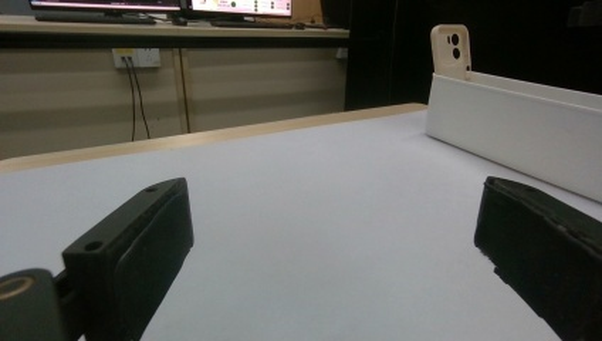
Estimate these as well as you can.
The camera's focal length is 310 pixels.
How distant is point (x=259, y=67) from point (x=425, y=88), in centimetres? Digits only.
80.8
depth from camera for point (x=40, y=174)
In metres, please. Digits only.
0.315
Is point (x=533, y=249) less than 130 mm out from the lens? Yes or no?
yes
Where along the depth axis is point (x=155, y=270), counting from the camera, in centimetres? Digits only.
7.1
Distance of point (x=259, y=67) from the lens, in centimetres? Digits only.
157.1
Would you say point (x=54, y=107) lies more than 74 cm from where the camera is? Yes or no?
yes
